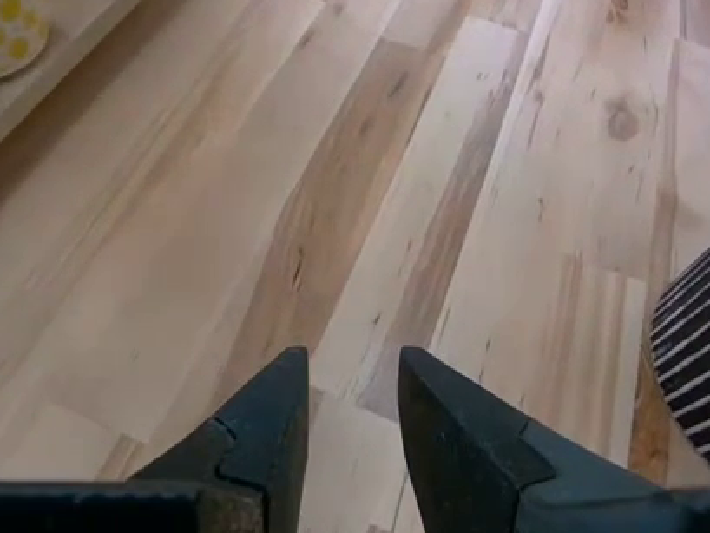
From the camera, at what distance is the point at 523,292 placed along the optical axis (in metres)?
0.270

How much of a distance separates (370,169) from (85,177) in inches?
5.71

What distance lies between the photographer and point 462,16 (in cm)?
38.1

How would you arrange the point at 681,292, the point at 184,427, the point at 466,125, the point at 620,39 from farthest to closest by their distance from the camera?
1. the point at 620,39
2. the point at 466,125
3. the point at 681,292
4. the point at 184,427

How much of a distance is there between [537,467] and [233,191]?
238 millimetres

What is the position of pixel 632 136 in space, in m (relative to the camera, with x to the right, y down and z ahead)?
(0.159, -0.075, 0.338)

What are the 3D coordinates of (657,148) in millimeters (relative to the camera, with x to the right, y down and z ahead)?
(172, -67, 335)

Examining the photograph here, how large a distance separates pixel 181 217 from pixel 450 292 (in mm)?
133

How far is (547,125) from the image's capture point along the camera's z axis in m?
0.333

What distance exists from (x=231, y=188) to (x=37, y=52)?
10.5cm

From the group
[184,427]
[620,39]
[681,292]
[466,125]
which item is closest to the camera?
[184,427]

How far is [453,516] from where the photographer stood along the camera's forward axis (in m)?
0.079

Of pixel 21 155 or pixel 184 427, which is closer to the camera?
pixel 184 427

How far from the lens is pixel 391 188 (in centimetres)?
29.3

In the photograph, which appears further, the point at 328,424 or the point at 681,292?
the point at 681,292

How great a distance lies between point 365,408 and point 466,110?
7.48 inches

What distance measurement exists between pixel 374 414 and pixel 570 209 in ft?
0.509

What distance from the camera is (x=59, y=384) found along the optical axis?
0.216 metres

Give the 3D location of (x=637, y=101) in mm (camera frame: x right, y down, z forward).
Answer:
(171, -100, 355)

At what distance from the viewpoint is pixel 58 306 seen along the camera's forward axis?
234mm

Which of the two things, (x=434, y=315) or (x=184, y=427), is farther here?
(x=434, y=315)

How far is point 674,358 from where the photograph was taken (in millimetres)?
243

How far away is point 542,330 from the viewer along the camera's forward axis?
0.260 m
